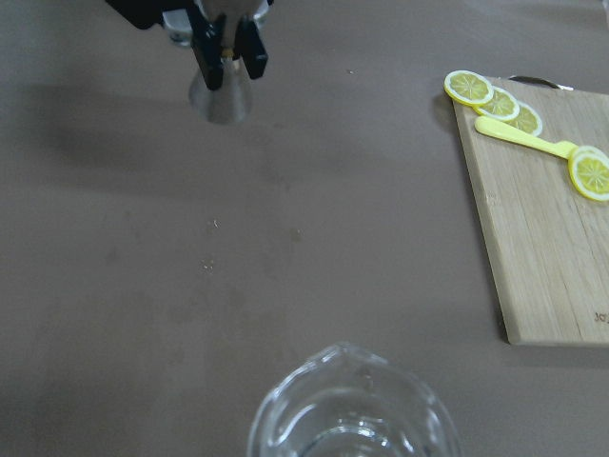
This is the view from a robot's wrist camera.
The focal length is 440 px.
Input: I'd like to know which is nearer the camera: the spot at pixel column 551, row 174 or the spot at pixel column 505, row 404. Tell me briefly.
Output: The spot at pixel column 505, row 404 is closest.
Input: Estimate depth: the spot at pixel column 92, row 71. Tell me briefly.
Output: About 45.2 cm from the camera.
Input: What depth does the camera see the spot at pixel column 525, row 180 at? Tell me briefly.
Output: It's about 47.6 cm away.
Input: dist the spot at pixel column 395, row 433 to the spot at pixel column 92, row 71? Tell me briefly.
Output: Around 44.6 cm.
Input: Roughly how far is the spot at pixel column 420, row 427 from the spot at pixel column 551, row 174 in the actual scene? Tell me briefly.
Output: Approximately 31.5 cm.
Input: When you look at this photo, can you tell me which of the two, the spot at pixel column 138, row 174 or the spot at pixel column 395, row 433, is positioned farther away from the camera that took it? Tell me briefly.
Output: Looks like the spot at pixel column 138, row 174.
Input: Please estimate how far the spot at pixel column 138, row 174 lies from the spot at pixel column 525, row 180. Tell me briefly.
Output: My estimate is 39.9 cm.
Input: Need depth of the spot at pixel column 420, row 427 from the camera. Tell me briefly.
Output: About 35.0 cm.
